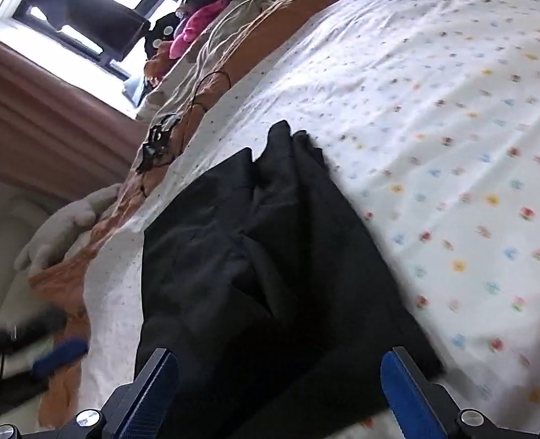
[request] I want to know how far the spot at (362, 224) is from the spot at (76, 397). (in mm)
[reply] Approximately 936 millimetres.
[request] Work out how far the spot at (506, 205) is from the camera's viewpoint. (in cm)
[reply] Approximately 14.7 centimetres.
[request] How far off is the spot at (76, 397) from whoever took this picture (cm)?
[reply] Approximately 70.4 centimetres.
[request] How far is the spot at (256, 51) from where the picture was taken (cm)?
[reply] Approximately 71.1 centimetres.
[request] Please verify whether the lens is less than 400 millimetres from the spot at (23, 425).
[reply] No.
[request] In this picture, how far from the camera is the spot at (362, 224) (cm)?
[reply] Approximately 20.7 centimetres.
